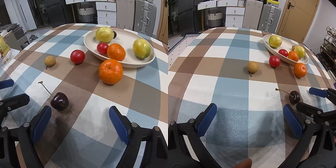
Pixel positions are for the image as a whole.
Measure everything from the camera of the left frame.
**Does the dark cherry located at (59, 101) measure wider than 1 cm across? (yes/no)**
yes

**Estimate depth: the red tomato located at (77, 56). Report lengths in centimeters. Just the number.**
17.1

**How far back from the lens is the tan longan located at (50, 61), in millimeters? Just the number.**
185

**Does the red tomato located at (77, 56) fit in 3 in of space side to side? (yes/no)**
yes

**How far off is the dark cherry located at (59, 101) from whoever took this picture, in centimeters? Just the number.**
11.9

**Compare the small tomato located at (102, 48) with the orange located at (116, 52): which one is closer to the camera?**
orange

